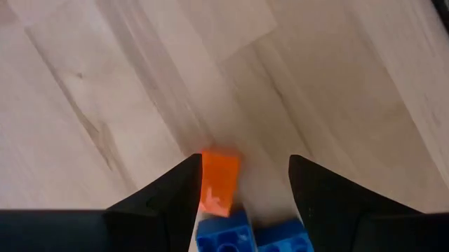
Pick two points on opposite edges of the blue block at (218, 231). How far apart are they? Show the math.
True size: about 3.3 cm
Opposite edges: (197, 231), (251, 231)
Apparent size = 251 - 197 = 54 px
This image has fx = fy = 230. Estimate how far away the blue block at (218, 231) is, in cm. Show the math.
Distance from the camera = focal length * true size / apparent size = 230 * 3.3 / 54 = 14.1 cm
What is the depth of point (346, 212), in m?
0.065
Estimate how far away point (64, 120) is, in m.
0.155
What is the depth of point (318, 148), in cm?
15.8
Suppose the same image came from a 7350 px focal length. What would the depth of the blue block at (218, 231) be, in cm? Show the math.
Distance from the camera = focal length * true size / apparent size = 7350 * 3.3 / 54 = 449.2 cm
